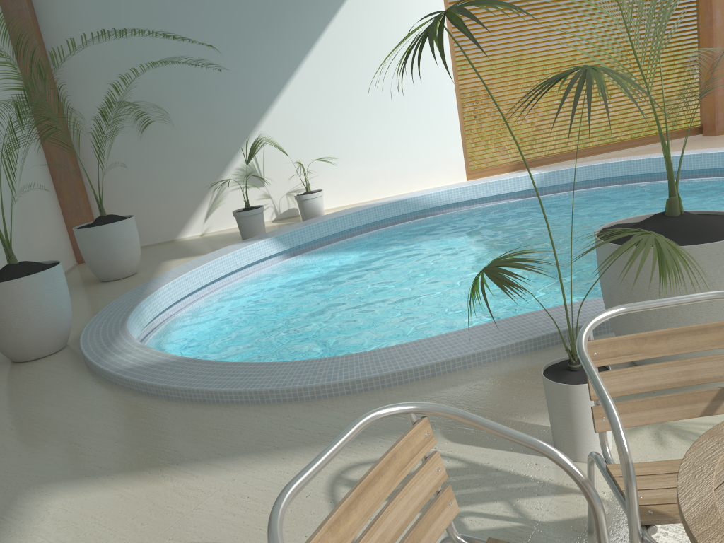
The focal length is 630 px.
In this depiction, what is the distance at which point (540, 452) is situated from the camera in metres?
1.36

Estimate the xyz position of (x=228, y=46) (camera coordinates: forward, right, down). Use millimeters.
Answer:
(8529, -1813, -3063)

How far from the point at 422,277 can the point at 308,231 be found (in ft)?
7.71

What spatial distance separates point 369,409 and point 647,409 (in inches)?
59.5

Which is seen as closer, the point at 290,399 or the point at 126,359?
the point at 290,399

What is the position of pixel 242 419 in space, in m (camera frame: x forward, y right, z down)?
(3.14, -0.60, 0.74)

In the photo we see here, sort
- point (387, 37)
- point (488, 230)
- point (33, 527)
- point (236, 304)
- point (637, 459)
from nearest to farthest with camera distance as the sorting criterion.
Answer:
point (637, 459) < point (33, 527) < point (236, 304) < point (488, 230) < point (387, 37)

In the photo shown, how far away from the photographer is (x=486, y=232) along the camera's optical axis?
7.27 metres

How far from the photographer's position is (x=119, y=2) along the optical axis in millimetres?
8174

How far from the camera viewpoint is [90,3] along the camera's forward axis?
26.6 feet

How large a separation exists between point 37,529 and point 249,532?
3.05ft

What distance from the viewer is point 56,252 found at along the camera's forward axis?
7.79m

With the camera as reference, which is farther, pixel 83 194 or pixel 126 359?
pixel 83 194

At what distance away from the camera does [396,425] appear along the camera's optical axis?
2822mm

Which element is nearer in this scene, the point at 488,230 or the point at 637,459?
the point at 637,459

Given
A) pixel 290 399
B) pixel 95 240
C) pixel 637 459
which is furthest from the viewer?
pixel 95 240

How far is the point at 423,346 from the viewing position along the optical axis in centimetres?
344

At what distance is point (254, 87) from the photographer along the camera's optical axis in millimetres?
8712

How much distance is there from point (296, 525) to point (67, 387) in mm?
2408

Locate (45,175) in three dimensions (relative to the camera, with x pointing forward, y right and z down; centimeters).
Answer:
(798, -403, -122)

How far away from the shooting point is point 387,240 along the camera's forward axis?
25.7ft

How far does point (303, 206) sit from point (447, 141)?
2.45 m

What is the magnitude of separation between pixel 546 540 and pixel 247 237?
660cm
